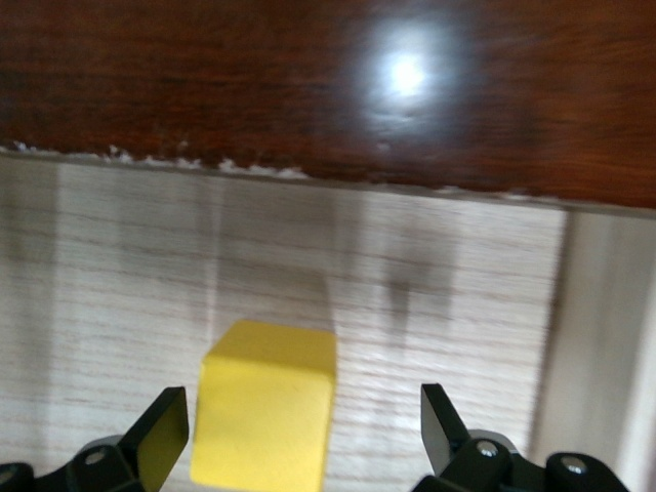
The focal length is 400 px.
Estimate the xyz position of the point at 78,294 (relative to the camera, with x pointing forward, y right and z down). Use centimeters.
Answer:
(18.6, -11.9, 2.2)

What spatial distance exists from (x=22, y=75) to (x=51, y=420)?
0.529ft

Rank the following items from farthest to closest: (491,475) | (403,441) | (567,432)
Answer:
1. (403,441)
2. (567,432)
3. (491,475)

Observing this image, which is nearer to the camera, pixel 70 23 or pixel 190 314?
pixel 70 23

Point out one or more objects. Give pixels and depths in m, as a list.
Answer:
- yellow block (270, 405): 0.138 m

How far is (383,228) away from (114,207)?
0.409 feet

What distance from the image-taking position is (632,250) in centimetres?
14.6

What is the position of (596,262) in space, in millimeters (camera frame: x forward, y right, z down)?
(161, 109, 6)

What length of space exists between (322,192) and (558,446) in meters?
0.15

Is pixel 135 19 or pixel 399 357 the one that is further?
pixel 399 357

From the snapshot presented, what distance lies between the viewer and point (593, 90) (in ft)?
0.37

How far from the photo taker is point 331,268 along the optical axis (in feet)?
0.60

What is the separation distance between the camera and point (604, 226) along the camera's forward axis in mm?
159

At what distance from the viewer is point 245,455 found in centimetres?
13.8

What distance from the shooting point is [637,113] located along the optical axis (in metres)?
0.11

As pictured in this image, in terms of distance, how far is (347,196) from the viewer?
179 mm

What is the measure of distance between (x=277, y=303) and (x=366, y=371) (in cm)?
5.2

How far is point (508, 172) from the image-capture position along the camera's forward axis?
0.11m
